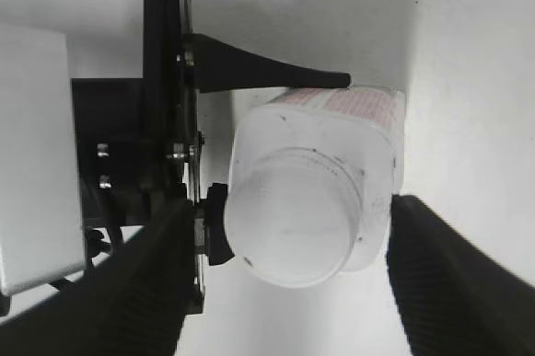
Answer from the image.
How far is the bottle from where the fingertips are?
The gap is 0.7 in.
what in-plane offset gets the end effector aligned with the round white cap in the wrist cam view
Move 0.0 in left and 0.2 in up.
So how far away from us is the round white cap in this picture?
It's roughly 4.6 in from the lens.
